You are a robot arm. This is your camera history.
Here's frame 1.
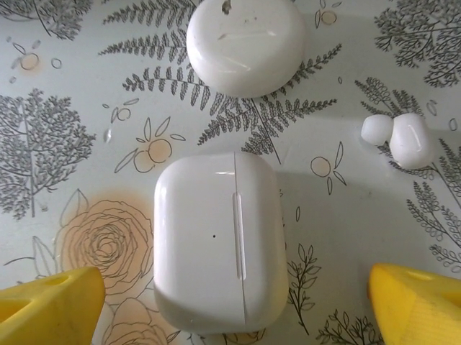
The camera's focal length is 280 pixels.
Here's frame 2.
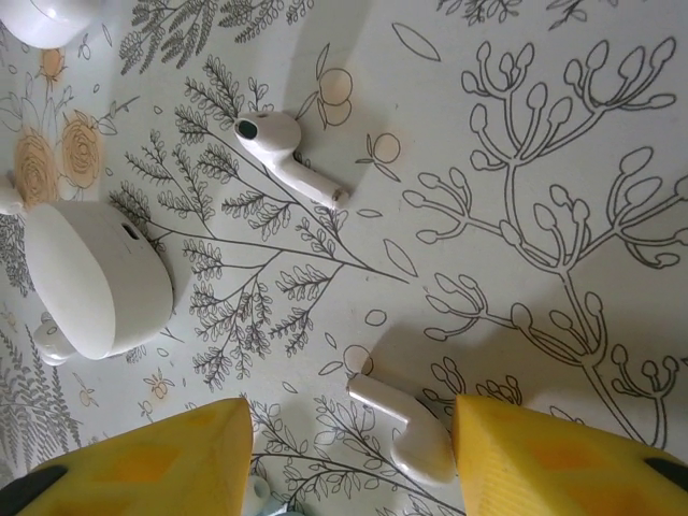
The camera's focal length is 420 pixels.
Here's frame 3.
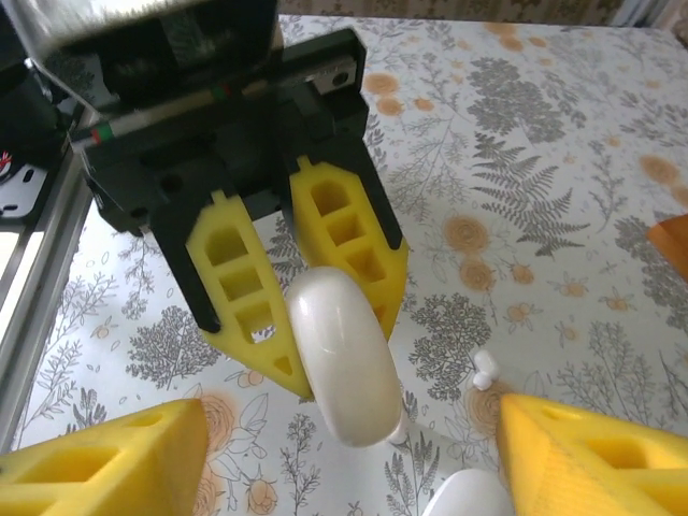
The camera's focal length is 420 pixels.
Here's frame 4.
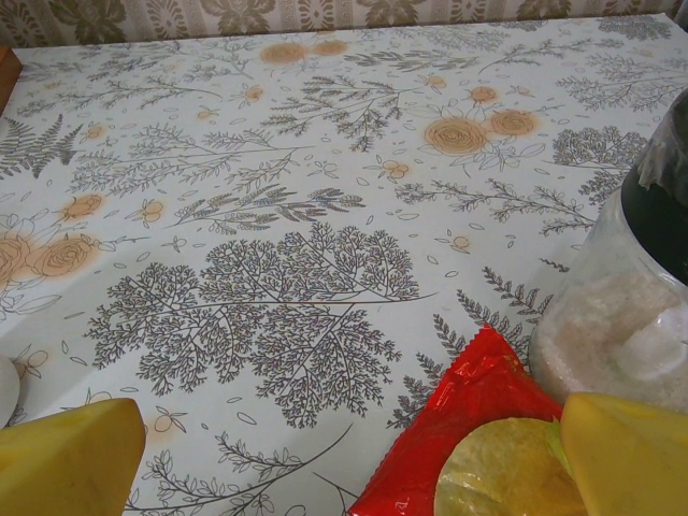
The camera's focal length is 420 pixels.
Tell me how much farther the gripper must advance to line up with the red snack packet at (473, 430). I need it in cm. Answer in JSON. {"answer_cm": 3.1}
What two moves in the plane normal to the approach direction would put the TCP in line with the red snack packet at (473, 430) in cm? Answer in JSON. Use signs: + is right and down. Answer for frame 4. {"right_cm": 4.1, "down_cm": 3.8}
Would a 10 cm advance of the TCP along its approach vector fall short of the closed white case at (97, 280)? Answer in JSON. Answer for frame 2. {"answer": false}
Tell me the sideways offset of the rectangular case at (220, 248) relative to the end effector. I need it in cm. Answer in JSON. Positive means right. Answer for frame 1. {"right_cm": -0.5}
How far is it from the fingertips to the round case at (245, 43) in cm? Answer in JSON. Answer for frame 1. {"answer_cm": 8.6}
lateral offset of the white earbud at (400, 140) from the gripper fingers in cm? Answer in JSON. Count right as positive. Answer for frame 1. {"right_cm": 6.0}
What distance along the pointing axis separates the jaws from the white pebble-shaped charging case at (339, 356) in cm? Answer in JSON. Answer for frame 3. {"answer_cm": 0.8}
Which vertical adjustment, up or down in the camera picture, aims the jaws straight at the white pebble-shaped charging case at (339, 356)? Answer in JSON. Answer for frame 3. {"answer": "up"}
